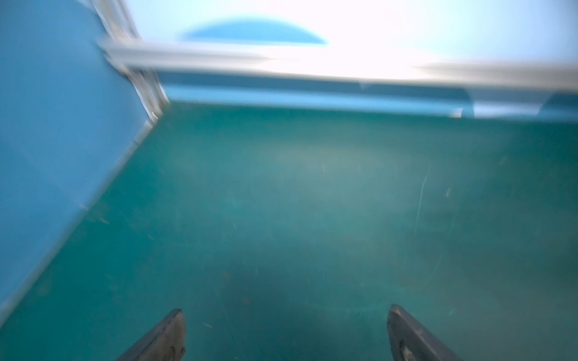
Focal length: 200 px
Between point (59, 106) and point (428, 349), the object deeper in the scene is point (59, 106).
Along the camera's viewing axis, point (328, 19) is 31 centimetres out.
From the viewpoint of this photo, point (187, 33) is 33 centimetres away.
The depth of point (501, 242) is 22 centimetres.
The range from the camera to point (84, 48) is 27 centimetres.
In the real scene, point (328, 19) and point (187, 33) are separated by 23 centimetres, point to point.
